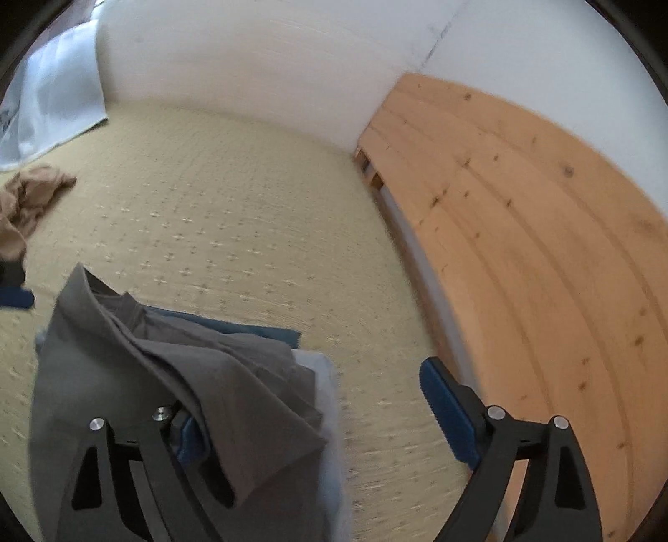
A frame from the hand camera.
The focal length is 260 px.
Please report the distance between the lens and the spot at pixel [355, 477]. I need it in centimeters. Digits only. 24.6
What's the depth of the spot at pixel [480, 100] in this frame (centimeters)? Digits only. 41.8
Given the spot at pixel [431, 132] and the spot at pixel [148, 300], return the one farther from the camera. spot at pixel [431, 132]
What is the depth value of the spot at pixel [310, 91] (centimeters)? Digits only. 75.8
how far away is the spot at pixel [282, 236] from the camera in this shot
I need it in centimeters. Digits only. 45.9
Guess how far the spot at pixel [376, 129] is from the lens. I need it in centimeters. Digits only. 82.7
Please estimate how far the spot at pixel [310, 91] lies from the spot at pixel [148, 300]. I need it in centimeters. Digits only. 91.6
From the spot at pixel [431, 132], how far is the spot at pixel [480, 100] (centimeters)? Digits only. 18.0
